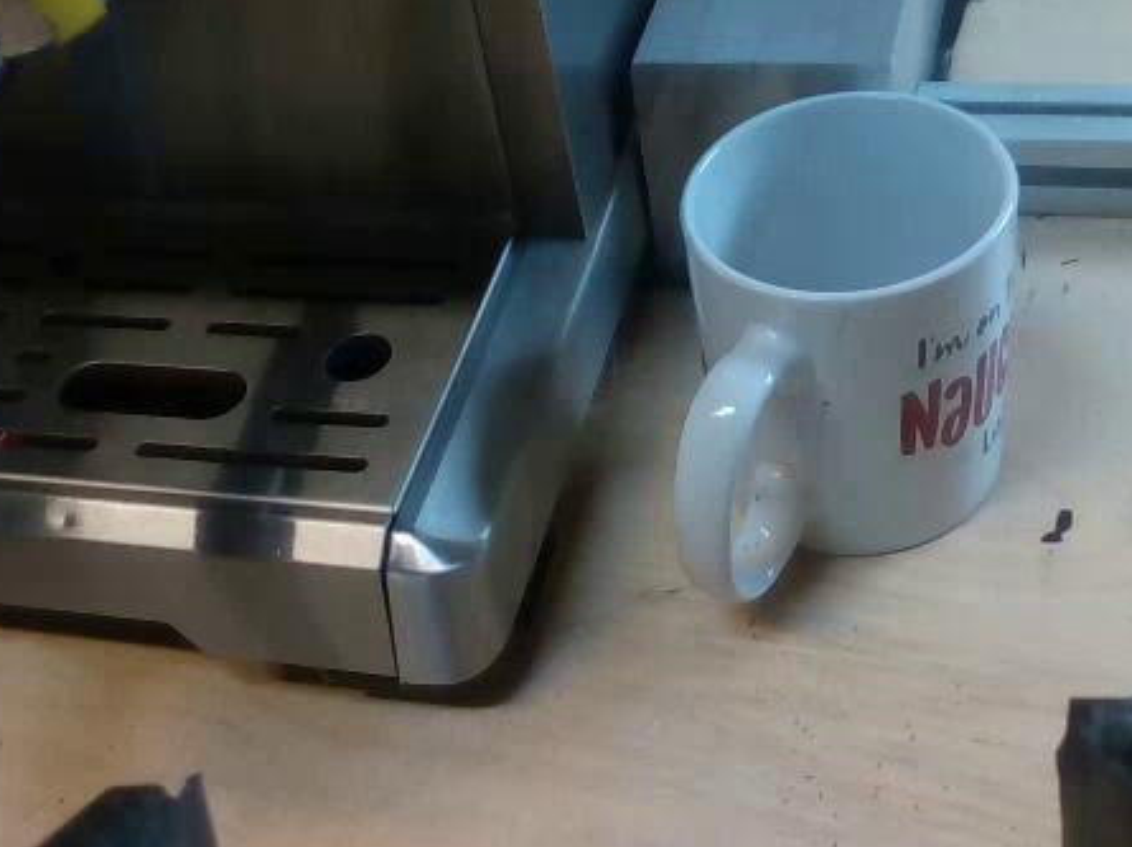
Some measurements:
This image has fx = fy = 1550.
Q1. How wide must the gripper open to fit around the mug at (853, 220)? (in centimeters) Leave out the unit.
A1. 7.5

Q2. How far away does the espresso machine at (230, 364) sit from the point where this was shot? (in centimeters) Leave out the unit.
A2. 43.3

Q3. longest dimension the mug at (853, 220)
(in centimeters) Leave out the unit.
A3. 12.1

